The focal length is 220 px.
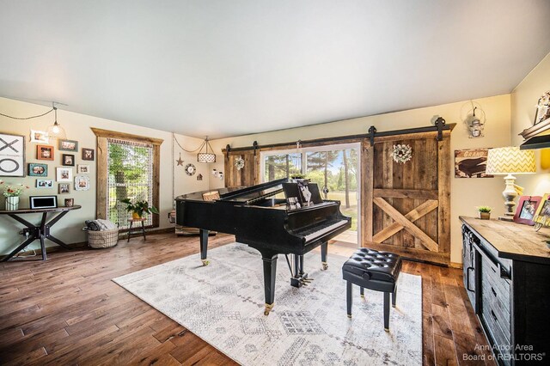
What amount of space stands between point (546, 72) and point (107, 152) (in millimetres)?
7024

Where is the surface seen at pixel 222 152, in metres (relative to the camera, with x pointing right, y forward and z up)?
(-1.58, 6.45, 0.91)

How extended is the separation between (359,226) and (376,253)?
6.71 ft

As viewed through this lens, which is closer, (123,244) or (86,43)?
(86,43)

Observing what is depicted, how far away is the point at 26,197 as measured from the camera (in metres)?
3.84

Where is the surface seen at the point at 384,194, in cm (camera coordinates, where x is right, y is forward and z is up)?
(203, 399, -21)

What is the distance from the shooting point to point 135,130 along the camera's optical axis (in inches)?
206

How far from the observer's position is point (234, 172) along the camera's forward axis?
616 centimetres

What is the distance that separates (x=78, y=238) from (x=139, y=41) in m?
4.39

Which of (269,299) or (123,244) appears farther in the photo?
(123,244)

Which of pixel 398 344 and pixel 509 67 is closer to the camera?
pixel 398 344

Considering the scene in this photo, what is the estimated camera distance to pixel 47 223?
3852 millimetres

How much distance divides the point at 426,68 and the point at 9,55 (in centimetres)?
454

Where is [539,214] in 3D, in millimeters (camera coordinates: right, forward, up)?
(2218, 1811, -263)

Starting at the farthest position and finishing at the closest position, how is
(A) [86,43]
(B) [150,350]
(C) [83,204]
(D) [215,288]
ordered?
1. (C) [83,204]
2. (D) [215,288]
3. (A) [86,43]
4. (B) [150,350]

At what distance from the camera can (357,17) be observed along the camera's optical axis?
66.9 inches

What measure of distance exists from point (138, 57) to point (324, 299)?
3369 millimetres

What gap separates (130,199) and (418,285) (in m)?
5.78

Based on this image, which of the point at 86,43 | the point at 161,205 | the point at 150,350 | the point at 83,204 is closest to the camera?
the point at 150,350

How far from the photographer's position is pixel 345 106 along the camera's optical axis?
367cm

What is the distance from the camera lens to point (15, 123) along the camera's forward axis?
3.72 meters

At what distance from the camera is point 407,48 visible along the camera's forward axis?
2070mm

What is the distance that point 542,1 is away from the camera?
1.50 meters
